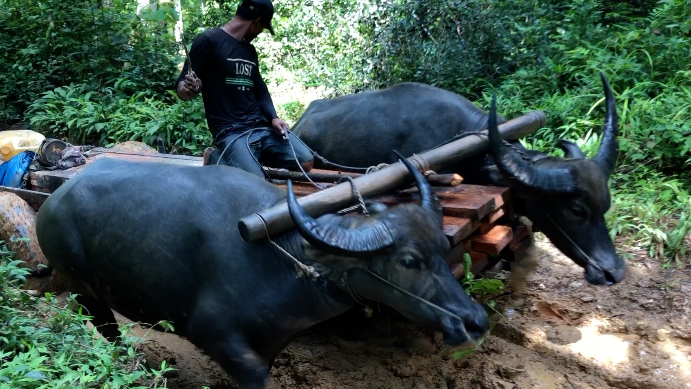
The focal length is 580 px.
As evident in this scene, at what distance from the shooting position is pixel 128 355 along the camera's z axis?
2.66 metres

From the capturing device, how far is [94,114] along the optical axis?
9.40m

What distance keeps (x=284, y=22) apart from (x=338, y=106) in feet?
24.3

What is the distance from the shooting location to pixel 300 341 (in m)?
4.55

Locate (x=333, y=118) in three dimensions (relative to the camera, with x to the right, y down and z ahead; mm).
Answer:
(-113, -697, 5292)

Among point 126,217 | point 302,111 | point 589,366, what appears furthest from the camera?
point 302,111

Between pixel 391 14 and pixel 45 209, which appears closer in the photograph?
pixel 45 209

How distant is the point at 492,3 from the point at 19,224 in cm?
697

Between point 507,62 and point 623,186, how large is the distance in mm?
3136

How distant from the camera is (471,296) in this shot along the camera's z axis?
3.79m

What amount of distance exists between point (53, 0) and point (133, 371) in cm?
1012

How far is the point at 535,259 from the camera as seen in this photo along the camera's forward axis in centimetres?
441

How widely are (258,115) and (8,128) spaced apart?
7.89 meters

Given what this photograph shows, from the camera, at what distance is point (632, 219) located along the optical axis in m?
5.39

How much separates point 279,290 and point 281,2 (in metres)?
10.8

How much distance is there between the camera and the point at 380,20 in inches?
364

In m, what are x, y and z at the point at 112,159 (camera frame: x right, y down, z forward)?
(-1.63, -0.24, 4.03)

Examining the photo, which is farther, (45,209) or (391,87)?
(391,87)

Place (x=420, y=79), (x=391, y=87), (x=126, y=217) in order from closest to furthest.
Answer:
(x=126, y=217)
(x=391, y=87)
(x=420, y=79)

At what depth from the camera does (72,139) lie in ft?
31.1

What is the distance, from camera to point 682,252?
4.99 m

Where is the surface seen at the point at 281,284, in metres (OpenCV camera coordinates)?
(-0.34, 0.48, 3.07)

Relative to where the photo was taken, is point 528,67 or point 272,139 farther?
point 528,67
